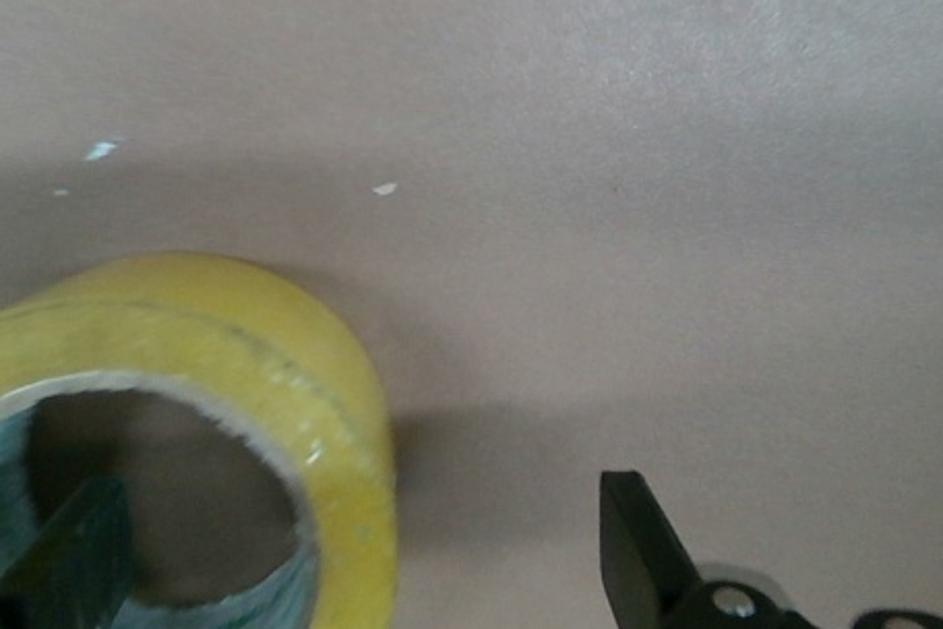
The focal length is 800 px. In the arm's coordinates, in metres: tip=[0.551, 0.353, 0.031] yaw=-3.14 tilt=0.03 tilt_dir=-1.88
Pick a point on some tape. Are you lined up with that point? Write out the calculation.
Tape: pixel (313, 381)
Spot straight below the gripper: (366, 489)
Error right in the image ≈ -0.008 m
Error up in the image ≈ 0.028 m
Image right, in the arm's axes = (cos(yaw), sin(yaw)) = (cos(-3.14), sin(-3.14)) = (-1.000, -0.002)
Image up, in the arm's axes = (-sin(yaw), cos(yaw)) = (0.002, -1.000)
Move = error right × image right + error up × image up = -0.008 × (-1.000, -0.002) + 0.028 × (0.002, -1.000) = (0.008, -0.028) m
New position = tip + move = (0.551, 0.353) + (0.008, -0.028) = (0.559, 0.325) m
Length of the move = √(0.008² + (-0.028)²) = 0.029 m
Lined up (within 0.02 m)? 0.029 ≥ 0.02, so no
